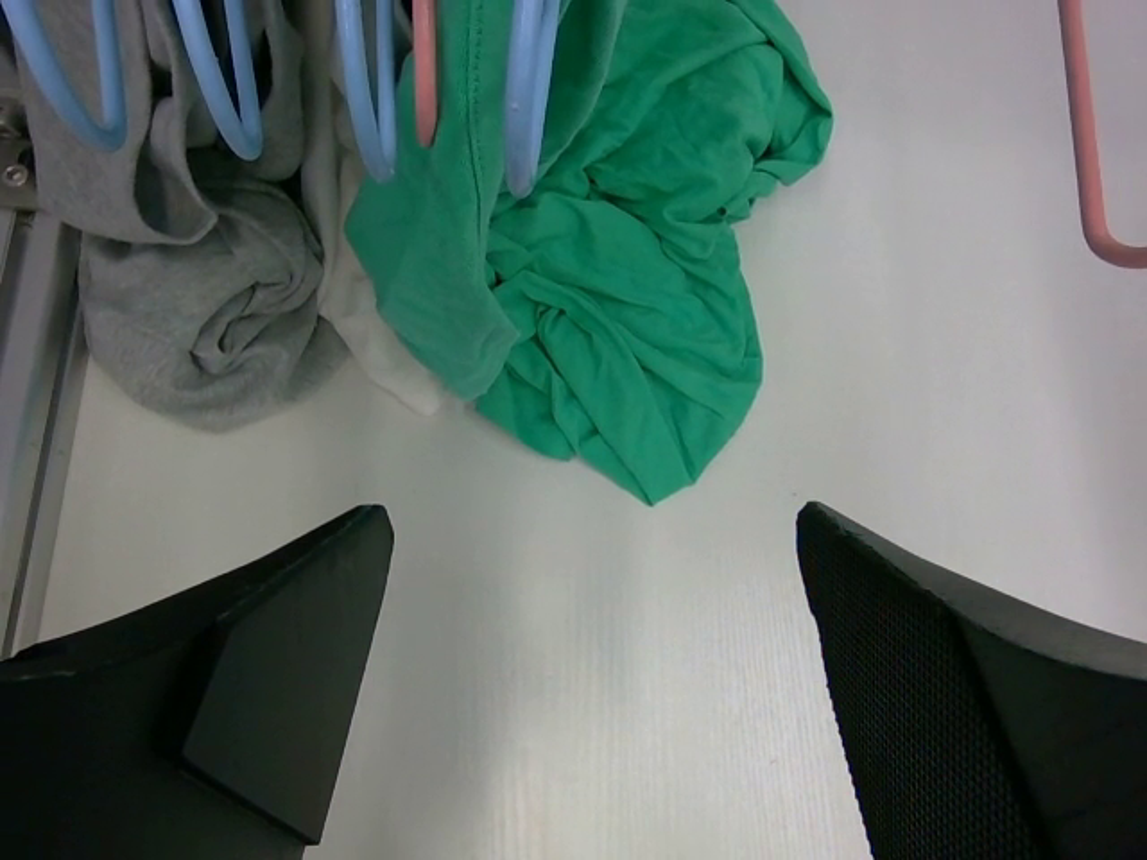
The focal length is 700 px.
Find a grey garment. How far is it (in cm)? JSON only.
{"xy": [208, 330], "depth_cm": 34.4}
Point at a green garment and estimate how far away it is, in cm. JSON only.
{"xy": [583, 305], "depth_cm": 37.9}
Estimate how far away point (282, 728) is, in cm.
9.9
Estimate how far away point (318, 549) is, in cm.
11.5
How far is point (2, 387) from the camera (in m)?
0.326
